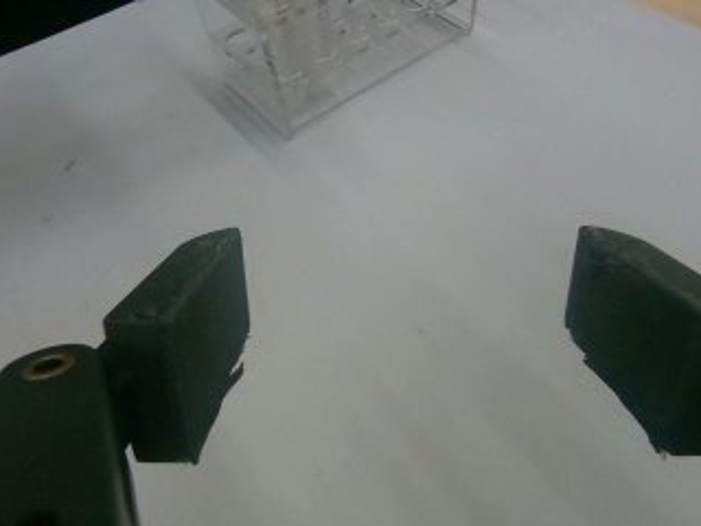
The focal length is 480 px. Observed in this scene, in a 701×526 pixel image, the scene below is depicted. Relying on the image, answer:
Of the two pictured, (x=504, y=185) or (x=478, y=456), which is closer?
(x=478, y=456)

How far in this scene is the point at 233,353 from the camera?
0.306 ft

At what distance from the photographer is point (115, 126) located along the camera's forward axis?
30.8 centimetres

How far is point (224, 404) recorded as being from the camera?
20.0 centimetres

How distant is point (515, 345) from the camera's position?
198 millimetres

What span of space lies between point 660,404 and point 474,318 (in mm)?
133

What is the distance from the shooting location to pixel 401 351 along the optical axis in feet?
0.666

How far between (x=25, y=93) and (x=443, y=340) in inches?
13.06

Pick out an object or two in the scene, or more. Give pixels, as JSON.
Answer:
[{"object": "clear rack", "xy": [336, 53]}]

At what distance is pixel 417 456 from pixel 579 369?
0.246 feet

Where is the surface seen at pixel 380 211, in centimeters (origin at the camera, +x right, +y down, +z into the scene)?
(1.6, -2.7, 24.6)

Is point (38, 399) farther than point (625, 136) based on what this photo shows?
No

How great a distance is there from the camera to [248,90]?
0.301 meters

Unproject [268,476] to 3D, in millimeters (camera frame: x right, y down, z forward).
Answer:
(-31, 81, 182)

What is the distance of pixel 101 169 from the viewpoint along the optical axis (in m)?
0.287

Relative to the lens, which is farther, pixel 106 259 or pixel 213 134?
pixel 213 134

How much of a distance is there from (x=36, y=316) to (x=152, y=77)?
0.182 m

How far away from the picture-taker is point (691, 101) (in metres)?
0.264
